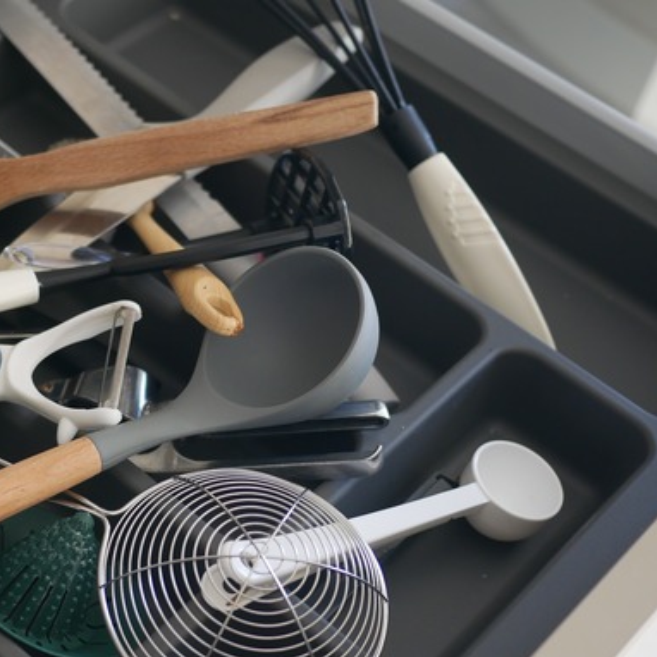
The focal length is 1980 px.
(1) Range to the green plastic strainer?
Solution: 73.4 centimeters
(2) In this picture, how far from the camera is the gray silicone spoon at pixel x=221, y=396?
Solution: 75.9 centimeters
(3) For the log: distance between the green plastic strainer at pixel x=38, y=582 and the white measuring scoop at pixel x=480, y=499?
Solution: 17.6 centimeters
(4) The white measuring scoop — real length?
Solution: 14.2 centimeters
